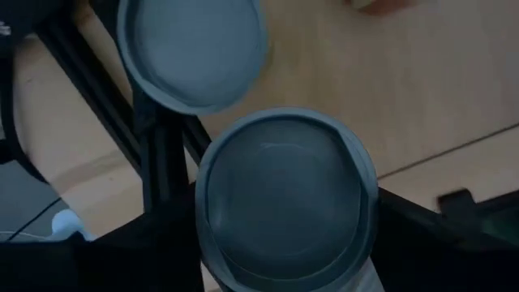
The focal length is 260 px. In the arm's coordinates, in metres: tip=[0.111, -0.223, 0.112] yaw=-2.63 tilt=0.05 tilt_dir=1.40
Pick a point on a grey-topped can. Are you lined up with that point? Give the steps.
Grey-topped can: at (284, 203)
Where the gripper would land: (285, 194)
Error right in the picture ≈ -0.001 m
Error up in the picture ≈ 0.005 m (measured parallel to the ground, though from here the point appears below the landing spot)
Picture right, in the arm's axes = (cos(yaw), sin(yaw)) = (cos(-2.63), sin(-2.63)) = (-0.872, -0.490)
Picture up, in the arm's axes = (-sin(yaw), cos(yaw)) = (0.490, -0.872)
Move = error right × picture right + error up × picture up = -0.001 × (-0.872, -0.490) + 0.005 × (0.490, -0.872) = (0.003, -0.004) m
Target = tip + move = (0.111, -0.223) + (0.003, -0.004) = (0.114, -0.227) m
Length of the move = √(0.003² + (-0.004)²) = 0.005 m
Lined up (within 0.02 m)? 0.005 < 0.02, so yes
